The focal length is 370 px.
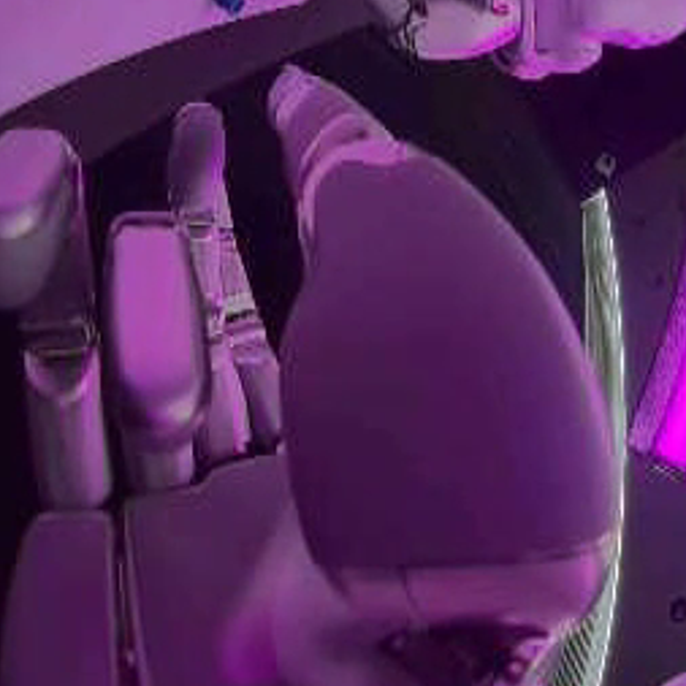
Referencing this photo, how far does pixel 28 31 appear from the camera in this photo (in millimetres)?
107

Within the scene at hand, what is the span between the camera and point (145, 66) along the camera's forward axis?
21.8 cm

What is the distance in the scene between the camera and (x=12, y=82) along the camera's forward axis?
0.122m

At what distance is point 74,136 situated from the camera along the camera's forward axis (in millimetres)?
210

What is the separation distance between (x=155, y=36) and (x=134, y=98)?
0.060 m

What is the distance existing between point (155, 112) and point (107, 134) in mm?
59

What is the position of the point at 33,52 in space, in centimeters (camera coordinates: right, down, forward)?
(-16.3, -11.2, 12.0)

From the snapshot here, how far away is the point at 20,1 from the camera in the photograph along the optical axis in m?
0.090

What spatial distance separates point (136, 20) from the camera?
16.9 cm

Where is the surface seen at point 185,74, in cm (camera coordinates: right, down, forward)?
(-14.7, -19.5, 27.9)

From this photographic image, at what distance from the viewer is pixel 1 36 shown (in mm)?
95

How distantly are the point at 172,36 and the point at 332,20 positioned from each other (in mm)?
347

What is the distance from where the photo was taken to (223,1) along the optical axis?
0.683ft

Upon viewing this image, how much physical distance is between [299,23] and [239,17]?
0.150 meters

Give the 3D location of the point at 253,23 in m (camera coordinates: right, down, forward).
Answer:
(-0.088, -0.253, 0.297)

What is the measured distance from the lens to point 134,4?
15.5cm
